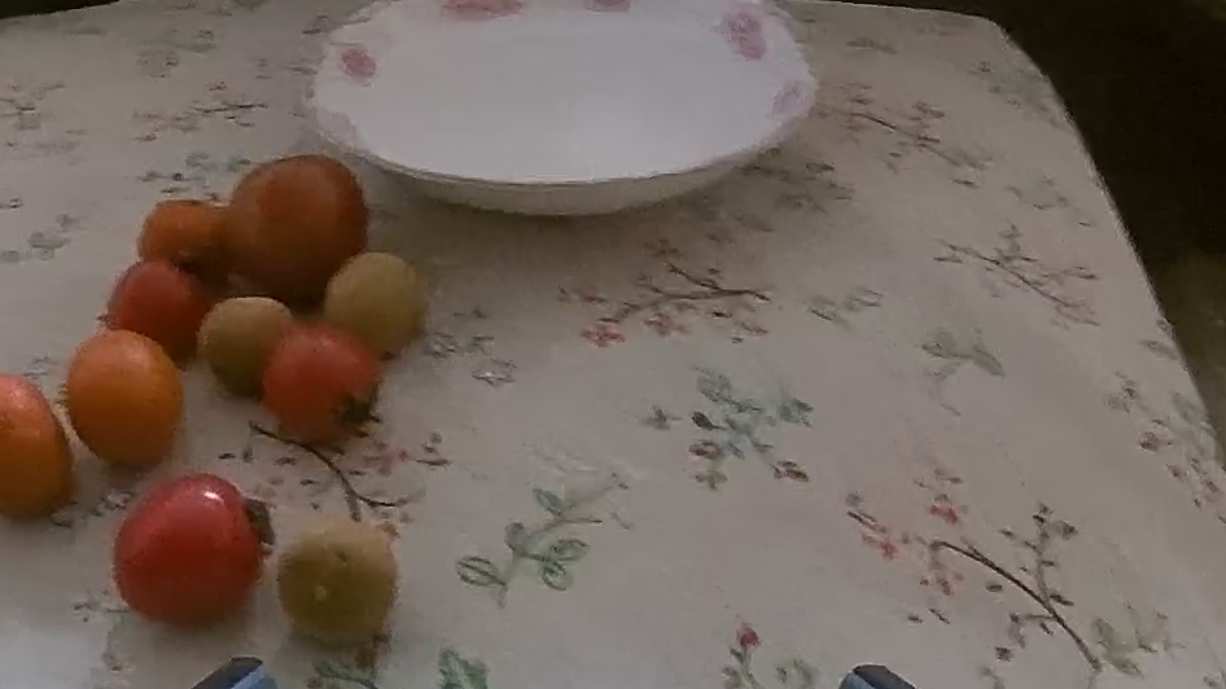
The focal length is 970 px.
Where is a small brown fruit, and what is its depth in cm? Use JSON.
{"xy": [340, 566], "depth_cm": 19.1}
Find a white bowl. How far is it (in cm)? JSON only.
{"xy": [528, 87], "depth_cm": 35.2}
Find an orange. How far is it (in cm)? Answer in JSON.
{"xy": [1, 431], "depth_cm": 20.7}
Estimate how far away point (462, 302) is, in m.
0.279
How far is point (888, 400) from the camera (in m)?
0.248
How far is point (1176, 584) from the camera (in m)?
0.203
